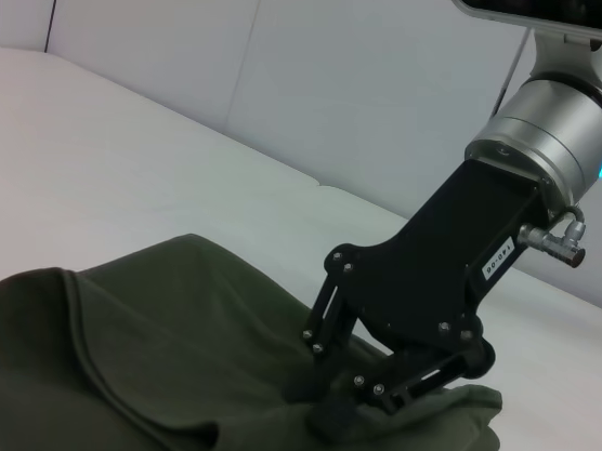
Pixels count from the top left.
| depth to pixel (527, 109) | 34.5cm |
| pixel (1, 24) distance from lens | 107.4cm |
| farther object (pixel (56, 142) | pixel (158, 369)) | Pixel (56, 142) |
| pixel (270, 365)/pixel (370, 214) closer to camera | Pixel (270, 365) |
| range pixel (527, 109) to pixel (350, 261) | 12.2cm |
| viewer distance to pixel (350, 261) | 34.5cm |
| 3D dist pixel (370, 214) to pixel (158, 369) | 52.7cm |
| pixel (270, 365) distance from pixel (1, 24) | 89.8cm |
